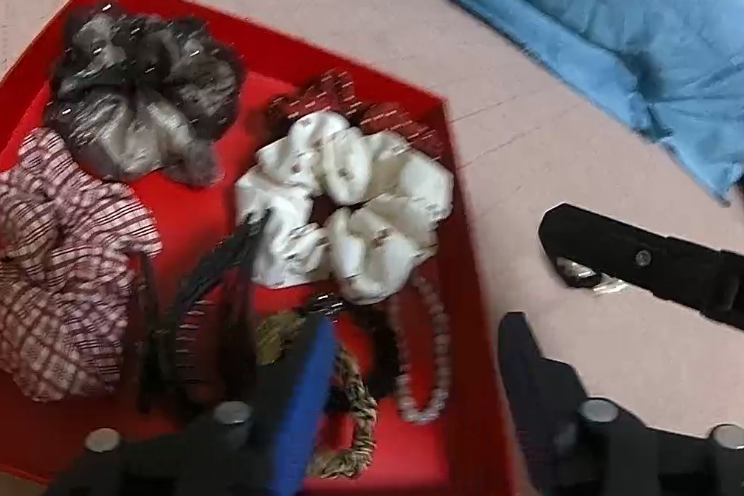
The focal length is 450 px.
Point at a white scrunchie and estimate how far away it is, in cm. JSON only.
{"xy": [370, 246], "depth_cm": 17.7}
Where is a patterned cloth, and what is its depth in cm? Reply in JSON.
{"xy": [46, 306], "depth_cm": 10.2}
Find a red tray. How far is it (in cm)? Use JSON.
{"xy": [431, 460], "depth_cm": 17.7}
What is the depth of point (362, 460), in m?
0.152
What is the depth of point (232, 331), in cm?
15.4
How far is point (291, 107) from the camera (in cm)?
21.5
